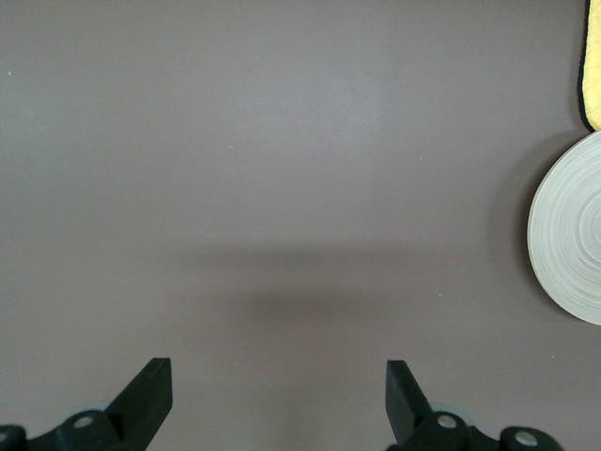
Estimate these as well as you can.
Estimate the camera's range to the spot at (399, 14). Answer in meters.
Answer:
Around 0.503 m.
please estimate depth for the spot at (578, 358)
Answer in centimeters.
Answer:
That's 57.5 cm.
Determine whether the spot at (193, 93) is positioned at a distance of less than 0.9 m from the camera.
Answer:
yes
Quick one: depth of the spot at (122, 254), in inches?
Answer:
Maybe 22.4 in.
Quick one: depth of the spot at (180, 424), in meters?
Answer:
It's about 0.613 m away.
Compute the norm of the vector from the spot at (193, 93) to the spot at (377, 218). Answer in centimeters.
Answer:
Close to 32.5 cm.
